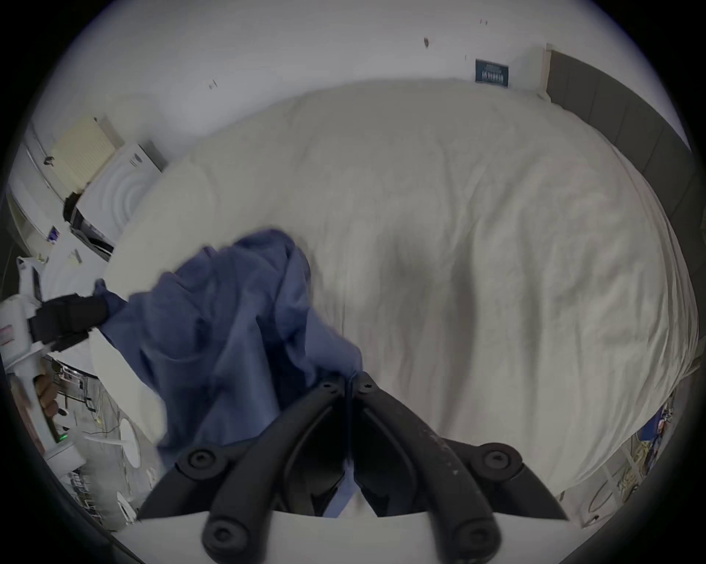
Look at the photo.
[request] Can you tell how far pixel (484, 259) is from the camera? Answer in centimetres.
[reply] 17.8 centimeters
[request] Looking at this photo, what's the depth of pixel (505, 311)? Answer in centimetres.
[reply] 15.5 centimeters
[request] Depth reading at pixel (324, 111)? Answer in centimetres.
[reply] 42.2 centimeters
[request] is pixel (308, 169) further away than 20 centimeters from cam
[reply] yes
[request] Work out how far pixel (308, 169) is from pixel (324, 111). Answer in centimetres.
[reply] 30.2 centimeters
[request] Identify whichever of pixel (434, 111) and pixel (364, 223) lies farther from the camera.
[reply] pixel (434, 111)
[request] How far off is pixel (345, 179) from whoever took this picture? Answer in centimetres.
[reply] 26.1 centimeters
